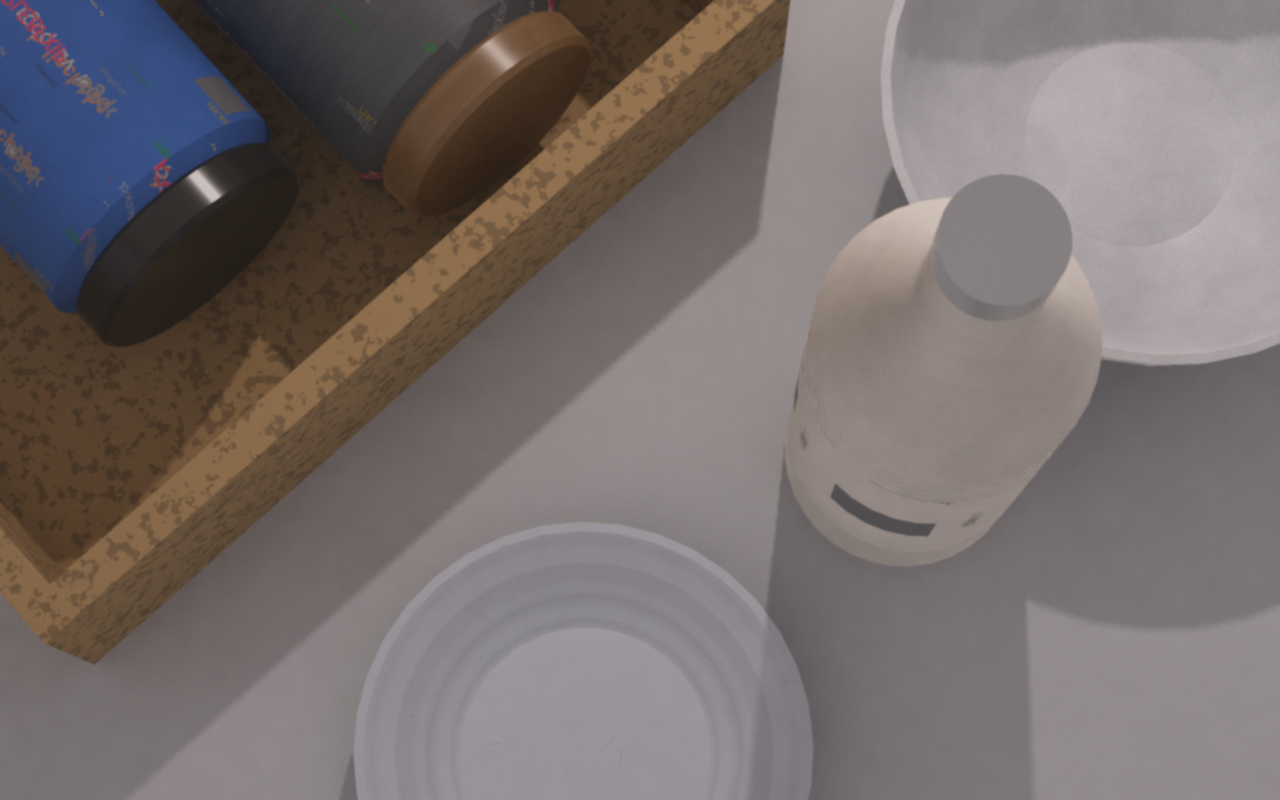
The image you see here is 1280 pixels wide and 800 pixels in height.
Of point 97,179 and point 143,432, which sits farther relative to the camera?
point 143,432

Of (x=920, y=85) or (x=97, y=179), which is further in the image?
(x=920, y=85)

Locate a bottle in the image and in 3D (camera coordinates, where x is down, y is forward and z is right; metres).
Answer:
[941, 371], at (-0.007, 0.713, 0.074)

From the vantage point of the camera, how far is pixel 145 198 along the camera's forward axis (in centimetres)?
87.3

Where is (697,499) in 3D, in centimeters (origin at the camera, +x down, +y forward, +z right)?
(3.2, 94.2, 1.9)

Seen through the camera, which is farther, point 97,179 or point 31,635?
point 31,635

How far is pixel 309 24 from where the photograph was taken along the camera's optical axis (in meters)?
0.88

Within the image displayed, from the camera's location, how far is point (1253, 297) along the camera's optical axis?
3.033 ft

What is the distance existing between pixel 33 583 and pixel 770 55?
291 millimetres

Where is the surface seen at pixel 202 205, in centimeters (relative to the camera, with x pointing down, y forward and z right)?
(-5.8, 87.3, -13.1)

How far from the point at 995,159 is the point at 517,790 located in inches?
10.09

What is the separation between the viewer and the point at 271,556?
3.085 ft

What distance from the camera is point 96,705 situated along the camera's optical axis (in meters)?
0.93

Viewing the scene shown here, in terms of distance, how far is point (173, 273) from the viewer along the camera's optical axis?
89.4cm

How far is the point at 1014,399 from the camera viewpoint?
28.55 inches

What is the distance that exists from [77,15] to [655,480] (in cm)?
23.4

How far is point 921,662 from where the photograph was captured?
3.057ft

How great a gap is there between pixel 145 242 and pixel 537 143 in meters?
0.14
